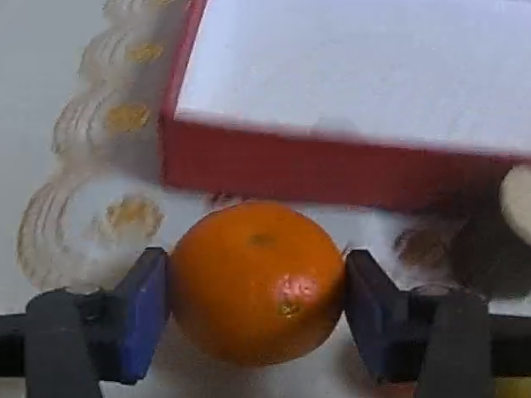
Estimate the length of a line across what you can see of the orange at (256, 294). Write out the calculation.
Physical size ≈ 3.7 cm
Edges: (256, 201), (256, 366)
Size in pixels = 366 - 201 = 165 px
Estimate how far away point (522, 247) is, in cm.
17.1
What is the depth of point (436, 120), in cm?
25.9
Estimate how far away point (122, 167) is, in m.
0.226
